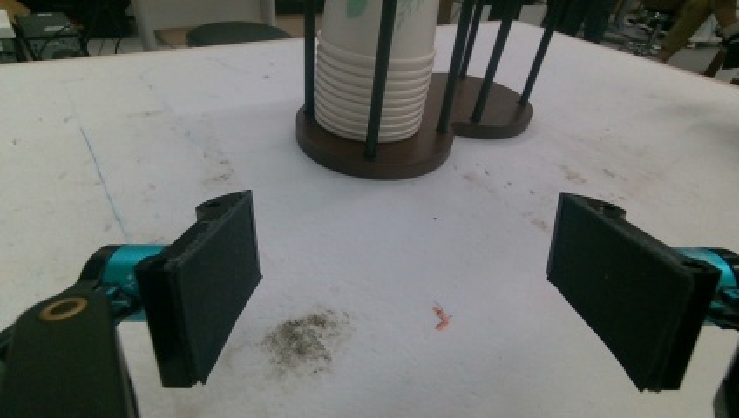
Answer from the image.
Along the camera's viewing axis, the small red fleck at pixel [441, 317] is 15.1 cm out.
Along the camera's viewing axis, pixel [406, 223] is 19.5 cm out.
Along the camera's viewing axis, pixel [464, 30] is 22.0 cm out.
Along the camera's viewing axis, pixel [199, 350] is 7.1 cm out.
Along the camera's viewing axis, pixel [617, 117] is 35.0 cm out.
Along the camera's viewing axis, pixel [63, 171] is 19.9 cm out.
